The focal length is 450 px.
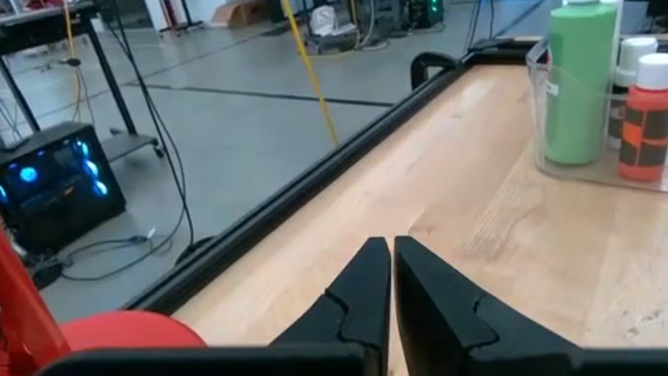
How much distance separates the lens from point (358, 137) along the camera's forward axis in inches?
21.60

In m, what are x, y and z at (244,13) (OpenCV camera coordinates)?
(-1.282, -2.510, 6.338)

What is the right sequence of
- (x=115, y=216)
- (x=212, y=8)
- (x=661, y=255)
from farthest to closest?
(x=212, y=8), (x=115, y=216), (x=661, y=255)

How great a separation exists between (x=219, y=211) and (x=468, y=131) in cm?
188.9

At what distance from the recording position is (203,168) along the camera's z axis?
2756 millimetres

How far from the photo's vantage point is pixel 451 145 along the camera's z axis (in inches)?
20.29

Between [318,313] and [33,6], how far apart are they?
11.853ft

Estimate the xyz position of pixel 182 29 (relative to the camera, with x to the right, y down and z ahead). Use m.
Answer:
(-2.254, -2.362, 6.606)

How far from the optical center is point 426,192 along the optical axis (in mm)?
435

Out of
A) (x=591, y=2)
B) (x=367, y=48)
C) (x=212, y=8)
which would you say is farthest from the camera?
(x=212, y=8)

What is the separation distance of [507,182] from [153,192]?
2.529 m

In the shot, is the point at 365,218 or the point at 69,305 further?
the point at 69,305

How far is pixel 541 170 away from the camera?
1.405ft

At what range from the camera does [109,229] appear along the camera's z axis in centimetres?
235.4

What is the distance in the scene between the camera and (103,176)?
2.467m

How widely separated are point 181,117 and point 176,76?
1.549m

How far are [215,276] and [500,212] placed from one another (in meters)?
0.247

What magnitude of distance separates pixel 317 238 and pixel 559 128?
0.241 m

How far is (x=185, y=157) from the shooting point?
2.965 m

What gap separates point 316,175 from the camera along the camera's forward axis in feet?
1.561

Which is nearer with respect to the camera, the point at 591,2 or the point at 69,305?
the point at 591,2

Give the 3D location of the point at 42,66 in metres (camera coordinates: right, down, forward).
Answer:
(-3.217, -1.338, 4.913)

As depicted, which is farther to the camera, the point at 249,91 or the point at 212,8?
the point at 212,8
